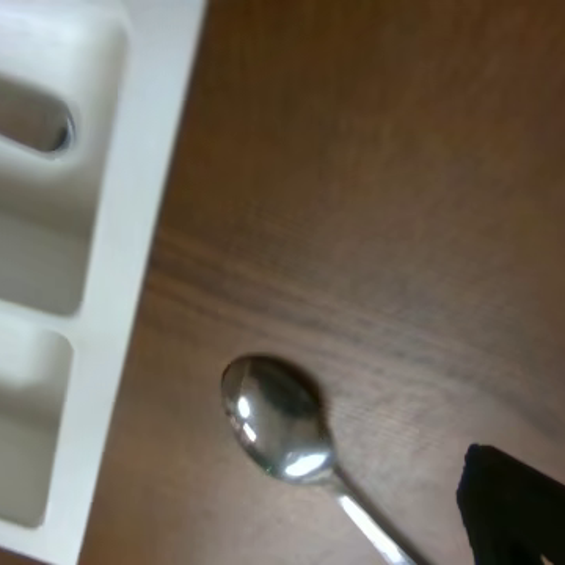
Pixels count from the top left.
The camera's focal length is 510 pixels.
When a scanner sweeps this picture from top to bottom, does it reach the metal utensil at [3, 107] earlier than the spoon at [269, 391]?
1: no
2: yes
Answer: 2
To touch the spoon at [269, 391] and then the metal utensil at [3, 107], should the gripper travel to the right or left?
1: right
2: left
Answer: 2
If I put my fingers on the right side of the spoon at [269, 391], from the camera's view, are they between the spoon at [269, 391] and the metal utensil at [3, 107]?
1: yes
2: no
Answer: 2
